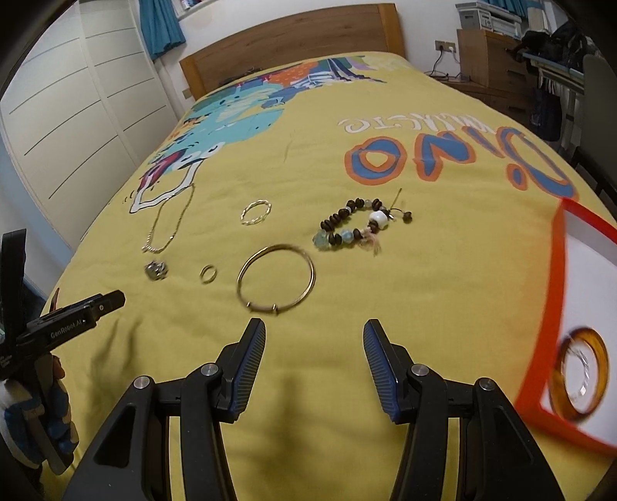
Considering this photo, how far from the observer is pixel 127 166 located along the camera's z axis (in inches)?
41.06

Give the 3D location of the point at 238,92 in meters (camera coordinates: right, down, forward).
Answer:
(-0.421, -0.943, 1.016)

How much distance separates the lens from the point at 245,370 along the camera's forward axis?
0.08 m

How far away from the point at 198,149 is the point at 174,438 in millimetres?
612

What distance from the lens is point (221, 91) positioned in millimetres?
1083

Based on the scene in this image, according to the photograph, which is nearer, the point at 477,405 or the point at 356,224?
the point at 477,405

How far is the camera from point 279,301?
0.595 feet

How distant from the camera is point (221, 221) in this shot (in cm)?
26.9

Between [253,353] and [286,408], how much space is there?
0.07 m

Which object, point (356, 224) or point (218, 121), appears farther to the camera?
point (218, 121)

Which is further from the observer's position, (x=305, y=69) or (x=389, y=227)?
(x=305, y=69)

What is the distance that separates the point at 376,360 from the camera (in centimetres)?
9.1

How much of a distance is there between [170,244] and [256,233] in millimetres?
138

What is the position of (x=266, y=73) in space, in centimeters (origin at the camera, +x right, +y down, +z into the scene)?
(-27.3, -108.6, 102.2)

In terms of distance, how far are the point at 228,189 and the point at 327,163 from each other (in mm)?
142

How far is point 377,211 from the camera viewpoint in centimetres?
20.4

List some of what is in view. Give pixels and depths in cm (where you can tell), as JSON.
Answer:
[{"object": "yellow bedspread", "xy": [443, 278], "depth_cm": 15.8}, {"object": "thin gold bangle", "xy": [276, 279]}]

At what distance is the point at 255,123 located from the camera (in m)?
0.53
